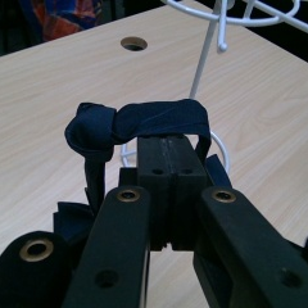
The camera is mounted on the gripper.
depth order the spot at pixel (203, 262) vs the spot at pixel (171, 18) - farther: The spot at pixel (171, 18).
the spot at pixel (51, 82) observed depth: 422mm.
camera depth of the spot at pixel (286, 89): 490mm.
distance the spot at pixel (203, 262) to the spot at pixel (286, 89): 484mm.
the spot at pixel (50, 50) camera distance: 473mm.
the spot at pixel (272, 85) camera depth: 490mm.
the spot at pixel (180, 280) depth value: 268mm.
